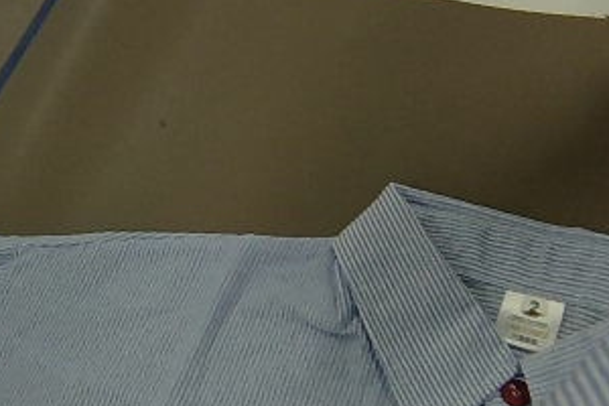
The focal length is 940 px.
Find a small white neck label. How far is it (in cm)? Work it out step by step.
Location: (528, 319)
Endpoints: (498, 315), (557, 329)
Size in the image = sqrt((557 - 498)**2 + (329 - 315)**2) = 61 px
True size ~ 2.5 cm
Distance = focal length * true size / size in the image = 940 * 2.5 / 61 = 38.5 cm
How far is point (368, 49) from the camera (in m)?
0.51
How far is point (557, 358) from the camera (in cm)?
39.4
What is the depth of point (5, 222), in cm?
52.4
